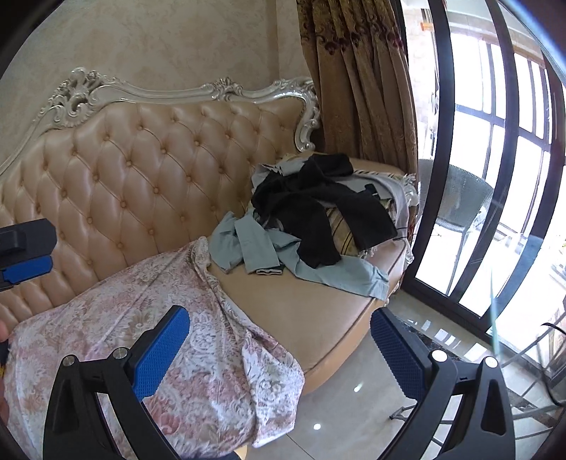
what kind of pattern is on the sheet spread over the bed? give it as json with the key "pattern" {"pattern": "floral"}
How much distance separates the camera from the brown curtain at (361, 88)? Use a full sentence. The estimated depth of the brown curtain at (361, 88) from the camera is 68.4cm.
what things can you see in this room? there's a bed with a big headboard, a sheet, a pile of clothes, a curtain, glass doors, a chair outside and some black and blue gripper parts.
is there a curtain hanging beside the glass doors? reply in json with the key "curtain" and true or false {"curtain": true}
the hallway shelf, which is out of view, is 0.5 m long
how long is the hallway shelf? 0.5 m
